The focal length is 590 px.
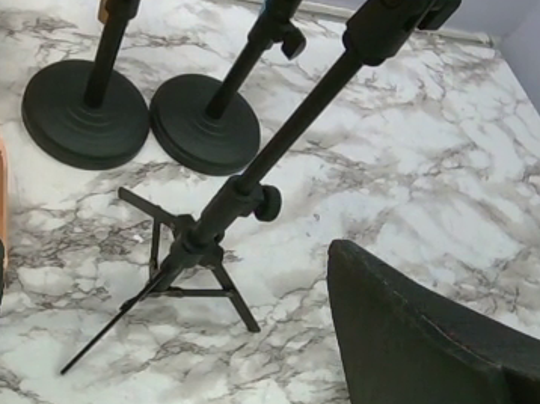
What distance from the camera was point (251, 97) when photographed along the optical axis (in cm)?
62.4

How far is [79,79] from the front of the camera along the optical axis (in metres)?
0.498

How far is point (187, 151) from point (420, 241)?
264mm

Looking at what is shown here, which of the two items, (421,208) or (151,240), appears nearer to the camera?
(151,240)

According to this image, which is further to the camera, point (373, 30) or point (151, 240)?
point (151, 240)

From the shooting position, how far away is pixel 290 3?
446 millimetres

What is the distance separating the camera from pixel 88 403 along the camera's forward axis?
15.30 inches

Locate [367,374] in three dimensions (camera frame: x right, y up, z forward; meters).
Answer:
(0.019, -0.034, 0.122)

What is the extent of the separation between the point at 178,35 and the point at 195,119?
13.2cm

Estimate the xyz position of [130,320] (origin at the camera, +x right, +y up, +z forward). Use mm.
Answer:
(-104, -88, 433)

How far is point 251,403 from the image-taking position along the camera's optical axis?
0.448 m

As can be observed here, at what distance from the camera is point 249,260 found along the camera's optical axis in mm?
515

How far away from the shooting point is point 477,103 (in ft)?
2.737

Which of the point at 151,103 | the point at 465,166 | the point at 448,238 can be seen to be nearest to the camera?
the point at 151,103

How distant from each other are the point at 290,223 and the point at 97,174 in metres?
0.184

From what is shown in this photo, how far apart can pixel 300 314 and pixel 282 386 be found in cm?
6.7

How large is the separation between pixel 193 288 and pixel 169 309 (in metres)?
0.028

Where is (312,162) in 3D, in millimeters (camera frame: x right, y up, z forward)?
(42, 41, 617)

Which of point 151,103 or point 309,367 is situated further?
point 151,103

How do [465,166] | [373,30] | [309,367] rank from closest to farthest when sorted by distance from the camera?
[373,30] < [309,367] < [465,166]

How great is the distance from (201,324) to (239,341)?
1.30 inches

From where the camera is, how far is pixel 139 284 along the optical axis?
17.78 inches

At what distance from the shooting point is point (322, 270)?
54.9 centimetres
